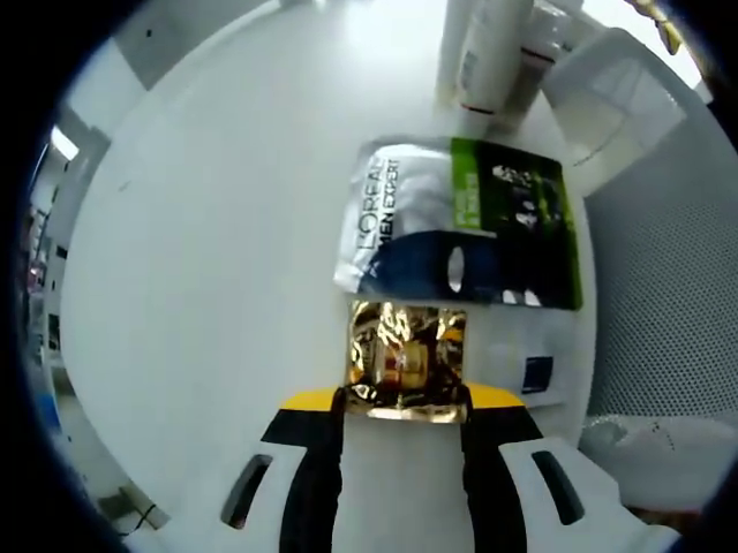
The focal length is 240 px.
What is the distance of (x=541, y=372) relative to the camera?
0.120m

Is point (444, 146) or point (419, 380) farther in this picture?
point (444, 146)

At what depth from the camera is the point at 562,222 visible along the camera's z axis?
5.40 inches

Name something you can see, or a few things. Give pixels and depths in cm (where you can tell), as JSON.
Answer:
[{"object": "white mesh chair", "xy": [669, 265]}, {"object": "crinkled gold foil sachet", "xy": [407, 360], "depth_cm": 12.6}, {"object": "blue square", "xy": [536, 375], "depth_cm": 12.0}, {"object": "white table", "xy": [208, 254], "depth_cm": 14.3}]

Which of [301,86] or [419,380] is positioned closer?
[419,380]

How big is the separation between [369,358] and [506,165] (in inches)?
6.15

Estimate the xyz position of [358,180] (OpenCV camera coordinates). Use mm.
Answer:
(-22, -67, 147)

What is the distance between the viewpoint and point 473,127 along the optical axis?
0.139 meters

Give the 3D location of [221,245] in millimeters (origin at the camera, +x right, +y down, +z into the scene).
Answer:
(-122, -27, 144)

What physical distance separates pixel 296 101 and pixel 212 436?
291mm

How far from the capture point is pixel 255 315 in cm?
13.3

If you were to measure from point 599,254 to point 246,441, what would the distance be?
11.21 inches

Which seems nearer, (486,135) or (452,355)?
(452,355)

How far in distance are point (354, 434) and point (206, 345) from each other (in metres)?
0.116

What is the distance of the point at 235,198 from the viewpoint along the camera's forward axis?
151mm

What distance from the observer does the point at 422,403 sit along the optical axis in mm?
119

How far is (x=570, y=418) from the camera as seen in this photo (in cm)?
11.2

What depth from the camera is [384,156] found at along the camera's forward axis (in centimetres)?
15.0
